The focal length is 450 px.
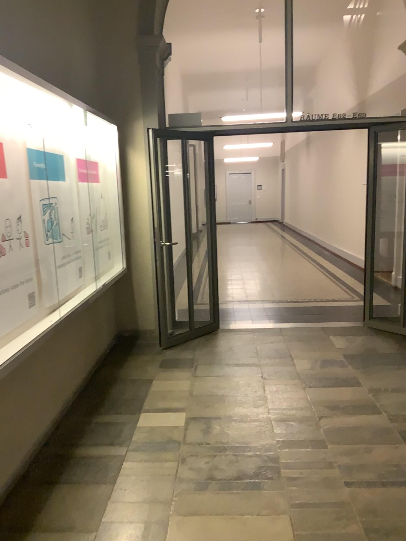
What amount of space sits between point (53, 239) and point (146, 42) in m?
2.46

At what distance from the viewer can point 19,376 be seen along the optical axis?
2.52 metres

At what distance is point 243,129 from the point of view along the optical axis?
4797mm

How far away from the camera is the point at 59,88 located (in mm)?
3307

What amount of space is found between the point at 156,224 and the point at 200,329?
1.31 metres

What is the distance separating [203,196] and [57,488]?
3.15 meters

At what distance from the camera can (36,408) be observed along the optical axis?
9.09 ft

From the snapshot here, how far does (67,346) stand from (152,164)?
1860mm

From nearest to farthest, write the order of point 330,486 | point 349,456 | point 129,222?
1. point 330,486
2. point 349,456
3. point 129,222

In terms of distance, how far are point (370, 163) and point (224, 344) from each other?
7.76 feet

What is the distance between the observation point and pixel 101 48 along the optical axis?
4406 mm

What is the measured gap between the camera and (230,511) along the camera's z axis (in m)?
2.20

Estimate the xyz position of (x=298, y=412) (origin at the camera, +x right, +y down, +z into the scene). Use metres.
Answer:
(0.66, 1.02, 3.11)

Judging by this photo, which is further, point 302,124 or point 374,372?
point 302,124

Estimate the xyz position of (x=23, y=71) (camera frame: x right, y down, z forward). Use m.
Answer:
(-0.94, -1.02, 2.38)

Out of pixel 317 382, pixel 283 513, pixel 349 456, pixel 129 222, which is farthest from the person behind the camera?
pixel 129 222

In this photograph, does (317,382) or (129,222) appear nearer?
(317,382)

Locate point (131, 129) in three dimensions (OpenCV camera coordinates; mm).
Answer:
(-719, -1376, 4574)

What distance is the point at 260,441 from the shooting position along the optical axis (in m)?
2.78

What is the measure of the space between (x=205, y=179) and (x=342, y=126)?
151 centimetres

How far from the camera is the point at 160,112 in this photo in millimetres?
4578

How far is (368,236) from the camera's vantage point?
4.72 m

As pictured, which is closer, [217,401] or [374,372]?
[217,401]
